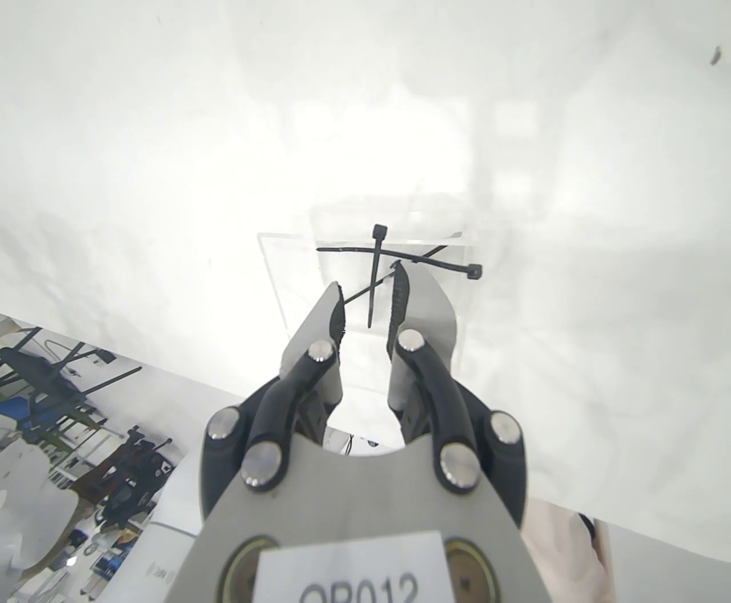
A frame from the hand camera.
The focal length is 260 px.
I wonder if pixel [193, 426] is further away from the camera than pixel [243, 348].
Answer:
yes
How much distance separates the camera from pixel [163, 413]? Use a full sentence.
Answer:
Pixel [163, 413] is at a depth of 2465 millimetres.
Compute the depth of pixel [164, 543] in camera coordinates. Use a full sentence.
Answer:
Along the camera's viewing axis, pixel [164, 543] is 352 millimetres out.
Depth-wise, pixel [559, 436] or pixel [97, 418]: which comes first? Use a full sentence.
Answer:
Between pixel [97, 418] and pixel [559, 436], the nearer to the camera turns out to be pixel [559, 436].
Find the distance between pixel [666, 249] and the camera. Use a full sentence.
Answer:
The image puts pixel [666, 249] at a depth of 101 millimetres.
